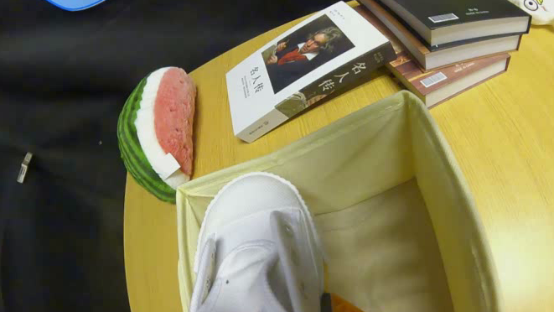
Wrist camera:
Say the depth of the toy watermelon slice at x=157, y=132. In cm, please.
about 43.4 cm
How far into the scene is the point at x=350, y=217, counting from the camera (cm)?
about 30.8 cm
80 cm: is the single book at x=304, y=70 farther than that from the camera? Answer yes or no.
no
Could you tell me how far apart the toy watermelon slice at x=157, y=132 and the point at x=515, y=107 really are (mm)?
about 543 mm
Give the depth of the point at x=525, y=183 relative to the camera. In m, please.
about 0.224 m
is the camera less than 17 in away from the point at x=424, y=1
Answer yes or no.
yes
